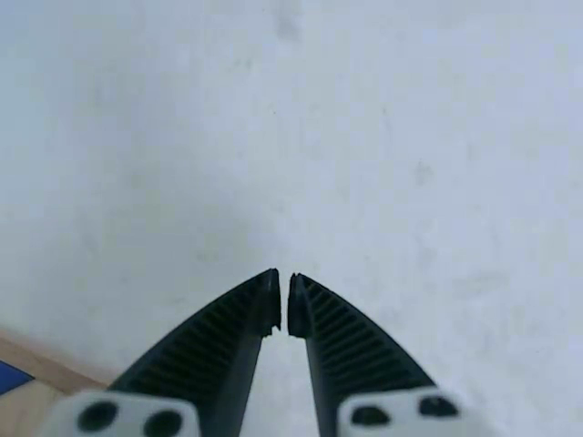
Tell me the distance between the camera and pixel (142,128).
a. 32.3 cm
b. 12.4 cm
c. 20.0 cm
=> c. 20.0 cm
Check whether the distance from the camera to pixel (209,329) is below 6 cm.
a. No
b. Yes
=> a. No
Guess how far pixel (515,315) is from the lens.
a. 27.6 cm
b. 44.9 cm
c. 17.0 cm
=> c. 17.0 cm
